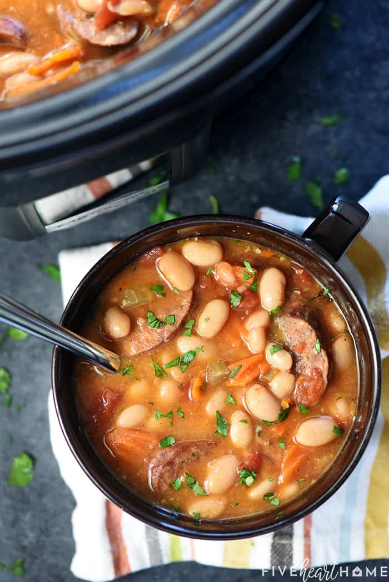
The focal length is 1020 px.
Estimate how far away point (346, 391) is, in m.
0.407
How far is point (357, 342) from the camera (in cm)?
40.9
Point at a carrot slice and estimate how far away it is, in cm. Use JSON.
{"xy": [44, 81], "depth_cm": 33.3}
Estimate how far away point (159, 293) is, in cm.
40.2
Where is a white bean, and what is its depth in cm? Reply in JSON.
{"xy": [272, 288], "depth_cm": 39.8}
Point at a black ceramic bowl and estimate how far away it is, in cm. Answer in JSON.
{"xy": [302, 254], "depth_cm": 40.1}
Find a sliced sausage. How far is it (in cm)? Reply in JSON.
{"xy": [305, 352], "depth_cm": 39.9}
